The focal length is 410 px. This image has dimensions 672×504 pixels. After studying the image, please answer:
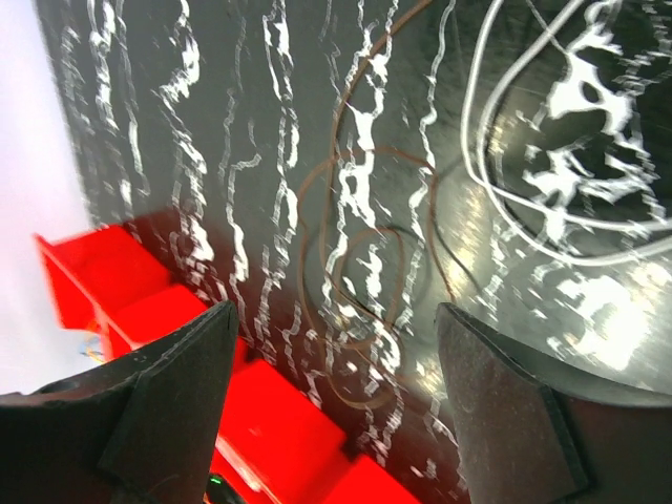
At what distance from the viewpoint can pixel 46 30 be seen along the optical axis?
0.400m

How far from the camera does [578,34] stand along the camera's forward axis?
0.147 meters

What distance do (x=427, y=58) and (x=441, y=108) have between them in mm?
23

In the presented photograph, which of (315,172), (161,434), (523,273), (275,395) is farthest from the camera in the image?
(275,395)

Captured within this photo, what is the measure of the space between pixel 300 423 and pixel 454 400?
9.27 inches

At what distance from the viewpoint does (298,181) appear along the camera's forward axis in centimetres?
26.2

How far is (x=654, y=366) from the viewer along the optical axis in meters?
0.173

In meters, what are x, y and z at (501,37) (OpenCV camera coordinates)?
(0.064, -0.088, 0.163)

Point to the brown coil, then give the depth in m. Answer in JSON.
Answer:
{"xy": [368, 252], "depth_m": 0.249}

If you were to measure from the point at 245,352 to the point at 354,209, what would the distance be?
206 mm

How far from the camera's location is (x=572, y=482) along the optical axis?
0.213 feet

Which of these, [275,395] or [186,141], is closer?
[186,141]

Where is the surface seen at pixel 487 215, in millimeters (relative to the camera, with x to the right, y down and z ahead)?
(70, -19, 194)

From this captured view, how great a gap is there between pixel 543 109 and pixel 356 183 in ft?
0.338

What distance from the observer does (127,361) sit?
0.090 meters

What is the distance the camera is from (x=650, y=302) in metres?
0.165

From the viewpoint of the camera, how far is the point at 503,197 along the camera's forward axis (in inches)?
7.32

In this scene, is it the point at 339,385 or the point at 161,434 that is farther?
the point at 339,385
